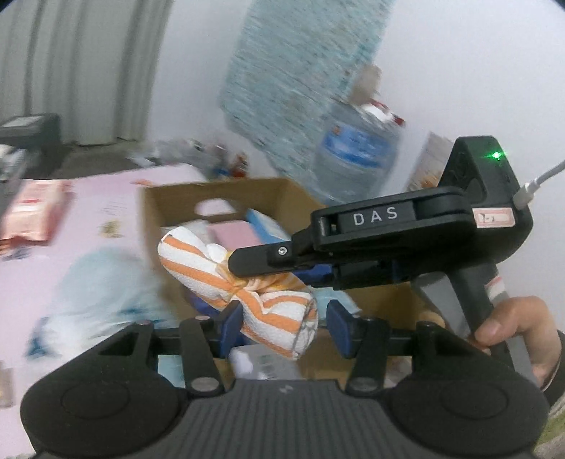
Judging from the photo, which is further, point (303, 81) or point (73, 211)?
point (303, 81)

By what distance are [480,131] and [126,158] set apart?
2205 millimetres

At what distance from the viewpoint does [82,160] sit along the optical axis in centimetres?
165.6

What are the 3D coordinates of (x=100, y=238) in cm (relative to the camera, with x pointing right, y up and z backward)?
(-34.0, -1.3, -42.0)

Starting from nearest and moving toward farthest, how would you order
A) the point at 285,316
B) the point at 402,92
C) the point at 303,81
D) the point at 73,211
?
the point at 285,316, the point at 73,211, the point at 402,92, the point at 303,81

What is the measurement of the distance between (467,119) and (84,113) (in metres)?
2.505

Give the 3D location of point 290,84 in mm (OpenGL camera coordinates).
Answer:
(45, 803, -1338)

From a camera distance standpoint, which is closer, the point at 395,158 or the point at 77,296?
the point at 77,296

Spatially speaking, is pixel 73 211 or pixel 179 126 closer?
pixel 73 211

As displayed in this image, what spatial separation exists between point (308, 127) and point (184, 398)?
1.357m

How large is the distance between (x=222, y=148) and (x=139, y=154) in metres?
0.702

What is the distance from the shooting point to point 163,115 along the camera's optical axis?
1883 mm

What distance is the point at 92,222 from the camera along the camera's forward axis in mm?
447

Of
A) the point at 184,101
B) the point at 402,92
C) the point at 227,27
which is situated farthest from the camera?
the point at 184,101

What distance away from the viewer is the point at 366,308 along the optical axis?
1.364ft

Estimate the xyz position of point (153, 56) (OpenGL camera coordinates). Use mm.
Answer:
(-1038, 1405, -1664)

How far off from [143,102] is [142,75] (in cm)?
24.7

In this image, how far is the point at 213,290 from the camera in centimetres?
15.4

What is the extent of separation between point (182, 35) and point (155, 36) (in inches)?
11.35

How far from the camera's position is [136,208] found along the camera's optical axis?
0.525 m

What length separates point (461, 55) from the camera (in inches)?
25.30

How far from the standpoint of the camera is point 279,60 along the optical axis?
138.4 cm

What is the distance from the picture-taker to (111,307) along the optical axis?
0.214 meters
